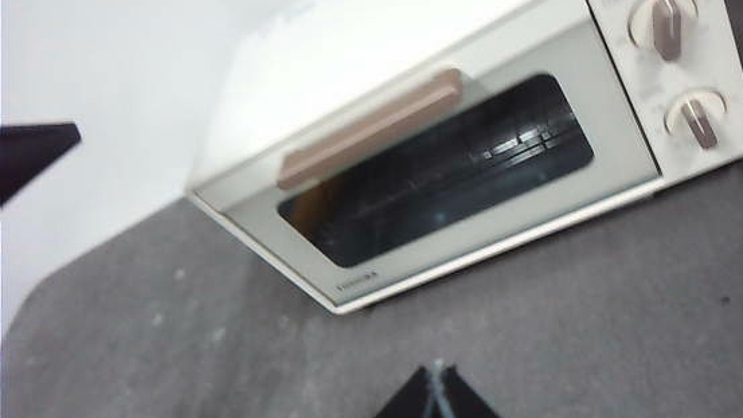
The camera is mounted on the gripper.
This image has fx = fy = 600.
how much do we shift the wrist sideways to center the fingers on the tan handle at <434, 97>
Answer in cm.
Left: 0.3 cm
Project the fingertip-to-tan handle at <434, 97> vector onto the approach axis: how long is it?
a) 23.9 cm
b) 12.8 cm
a)
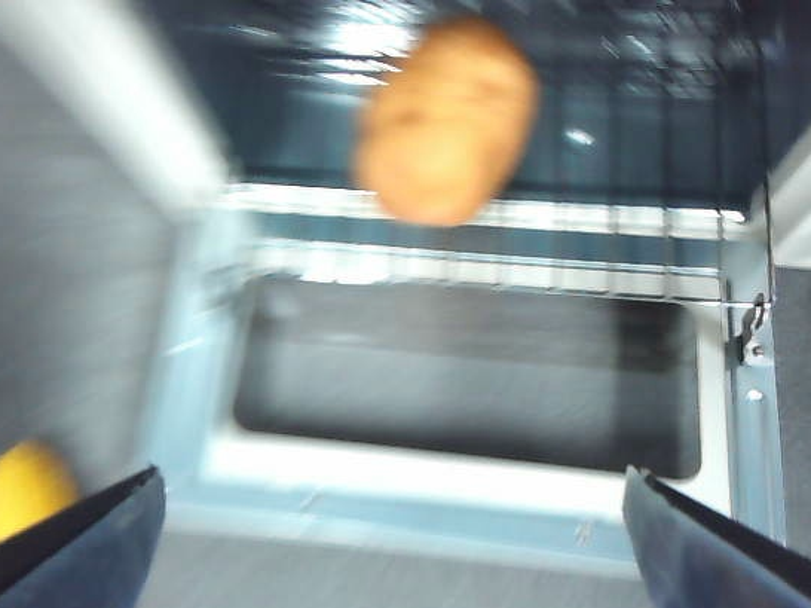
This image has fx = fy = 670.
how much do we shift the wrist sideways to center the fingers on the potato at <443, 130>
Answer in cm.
Right: 1.4 cm
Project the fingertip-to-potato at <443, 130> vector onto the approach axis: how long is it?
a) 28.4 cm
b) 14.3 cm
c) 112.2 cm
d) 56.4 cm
b)
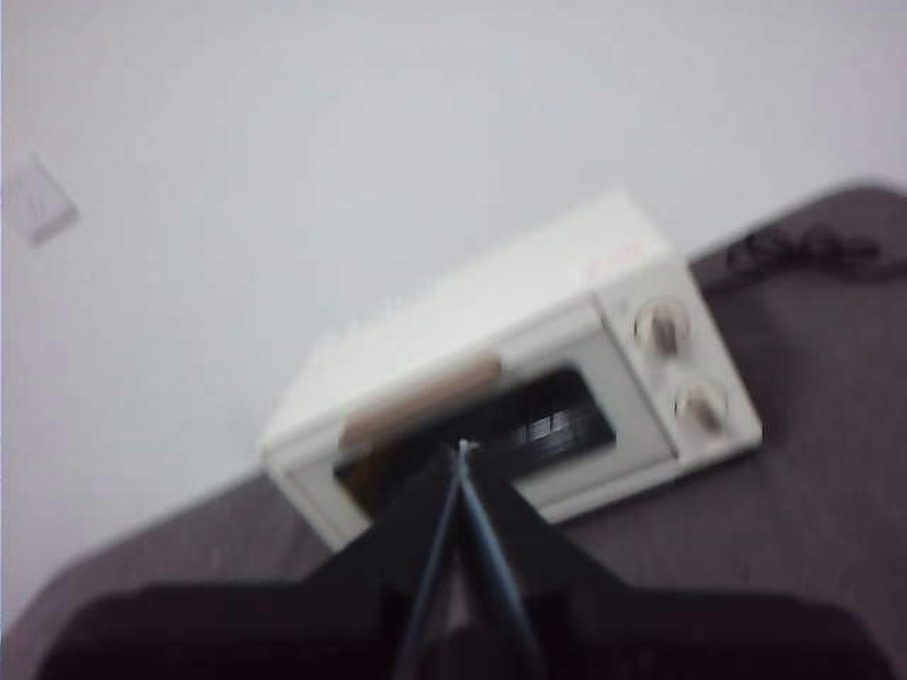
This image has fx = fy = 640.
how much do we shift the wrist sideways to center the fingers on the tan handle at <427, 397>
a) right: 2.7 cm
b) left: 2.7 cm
b)
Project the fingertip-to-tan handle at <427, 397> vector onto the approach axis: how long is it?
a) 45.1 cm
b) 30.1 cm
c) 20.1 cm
b)
